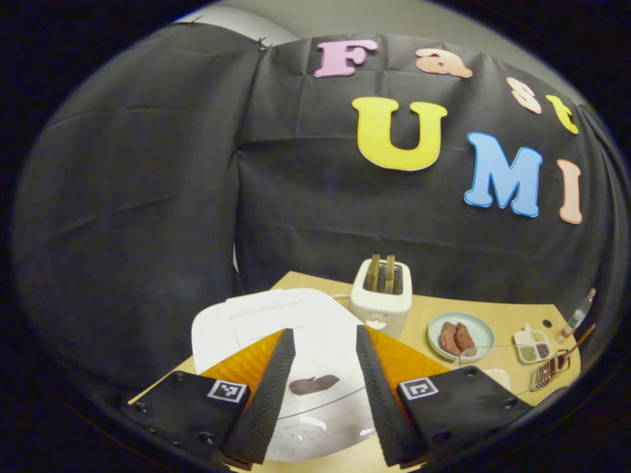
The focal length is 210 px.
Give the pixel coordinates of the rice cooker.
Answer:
(250,324)

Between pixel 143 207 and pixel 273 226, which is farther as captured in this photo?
pixel 273 226

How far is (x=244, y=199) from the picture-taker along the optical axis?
0.948 metres

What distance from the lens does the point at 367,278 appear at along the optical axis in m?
0.498

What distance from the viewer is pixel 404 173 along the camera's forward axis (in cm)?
66.8

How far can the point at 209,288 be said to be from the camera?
820 mm

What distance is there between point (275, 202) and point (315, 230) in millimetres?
230

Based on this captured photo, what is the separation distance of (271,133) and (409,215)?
693 mm

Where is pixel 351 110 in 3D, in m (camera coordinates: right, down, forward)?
(0.134, -0.551, 0.662)

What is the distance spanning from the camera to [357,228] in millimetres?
797

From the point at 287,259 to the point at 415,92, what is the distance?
99.8 centimetres

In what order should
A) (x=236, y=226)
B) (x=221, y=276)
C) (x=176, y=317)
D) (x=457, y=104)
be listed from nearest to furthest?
1. (x=457, y=104)
2. (x=176, y=317)
3. (x=221, y=276)
4. (x=236, y=226)

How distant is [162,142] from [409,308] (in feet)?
3.137

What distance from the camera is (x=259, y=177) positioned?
2.899 ft

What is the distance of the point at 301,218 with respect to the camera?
2.857 feet

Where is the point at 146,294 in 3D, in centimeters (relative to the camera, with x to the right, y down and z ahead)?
(-62.7, 24.0, 56.0)

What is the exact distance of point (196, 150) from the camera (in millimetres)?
671

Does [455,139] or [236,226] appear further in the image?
[236,226]
